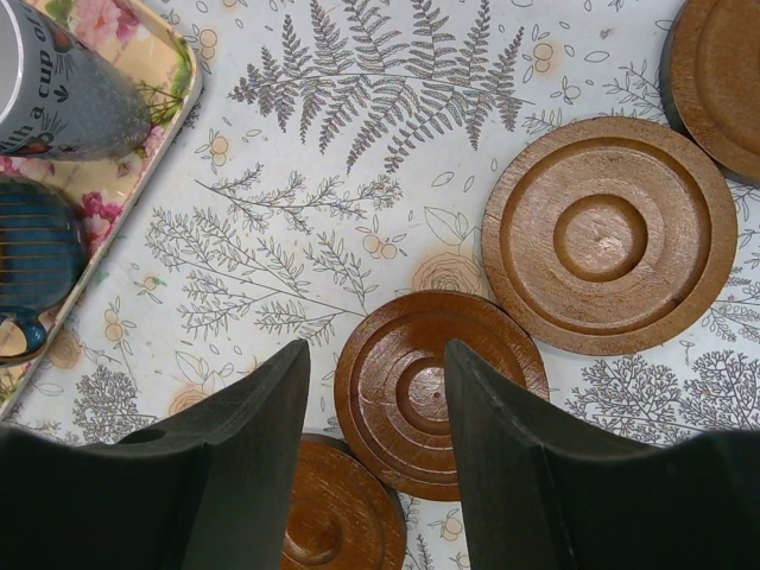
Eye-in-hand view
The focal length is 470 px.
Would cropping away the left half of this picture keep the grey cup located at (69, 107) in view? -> no
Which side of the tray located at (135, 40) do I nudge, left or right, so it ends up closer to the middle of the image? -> left
